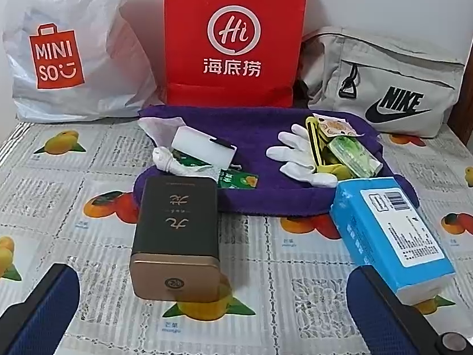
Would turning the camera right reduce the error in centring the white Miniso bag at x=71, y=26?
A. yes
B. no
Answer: B
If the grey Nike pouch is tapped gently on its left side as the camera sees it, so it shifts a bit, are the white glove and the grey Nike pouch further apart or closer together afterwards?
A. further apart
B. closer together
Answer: A
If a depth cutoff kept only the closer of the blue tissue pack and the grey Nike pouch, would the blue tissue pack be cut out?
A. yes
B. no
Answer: B
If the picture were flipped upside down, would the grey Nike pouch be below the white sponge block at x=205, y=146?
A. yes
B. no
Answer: A
